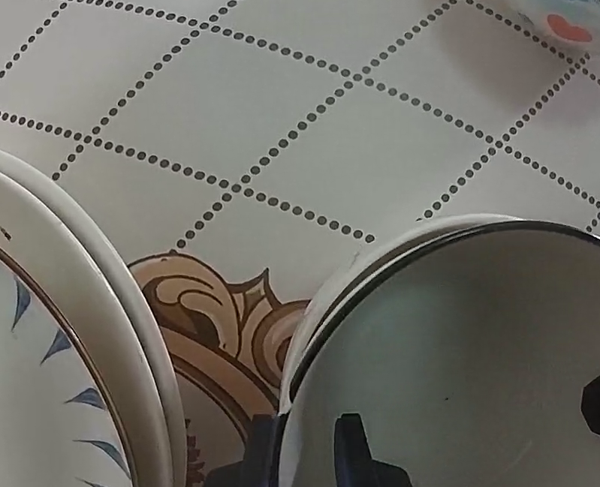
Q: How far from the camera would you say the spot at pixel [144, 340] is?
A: About 0.131 m
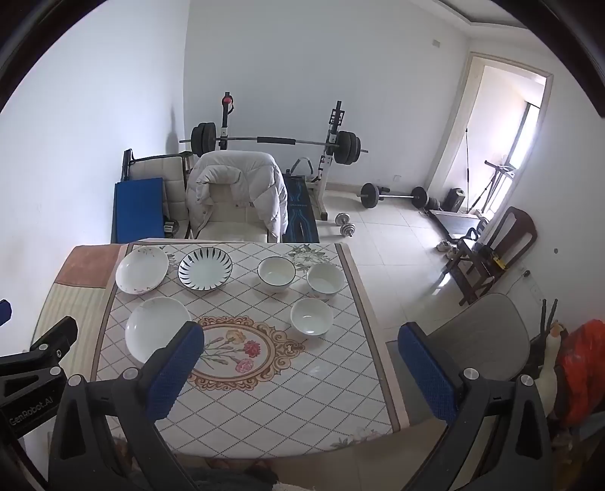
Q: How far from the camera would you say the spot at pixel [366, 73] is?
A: About 1.692 m
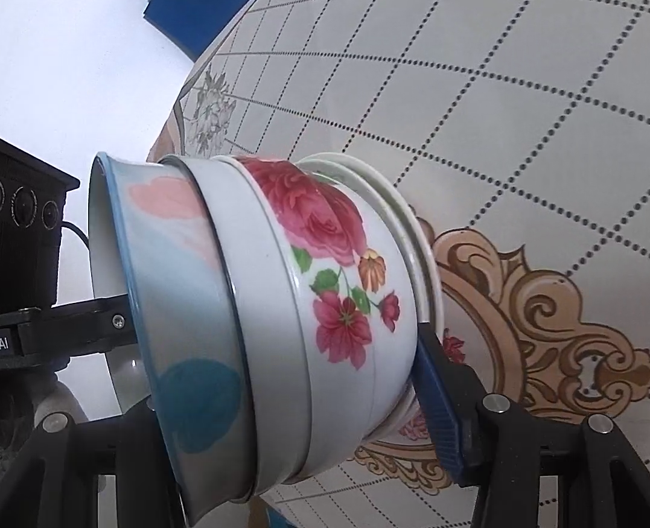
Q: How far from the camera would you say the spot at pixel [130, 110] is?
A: About 0.849 m
